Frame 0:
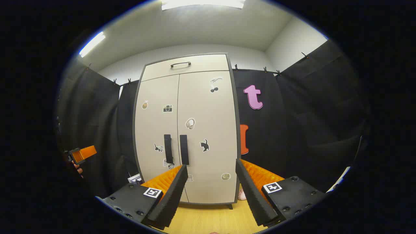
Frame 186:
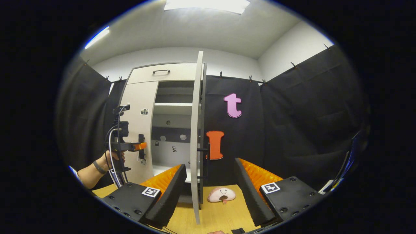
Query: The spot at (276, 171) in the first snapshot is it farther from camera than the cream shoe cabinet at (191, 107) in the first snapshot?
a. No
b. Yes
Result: b.
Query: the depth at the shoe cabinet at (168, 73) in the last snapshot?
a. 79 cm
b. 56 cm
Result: b.
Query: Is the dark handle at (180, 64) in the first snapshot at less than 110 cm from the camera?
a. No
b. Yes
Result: b.
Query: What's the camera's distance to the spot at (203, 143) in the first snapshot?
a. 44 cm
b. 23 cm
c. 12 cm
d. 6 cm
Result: a.
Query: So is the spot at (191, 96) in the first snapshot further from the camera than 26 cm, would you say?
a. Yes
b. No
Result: a.
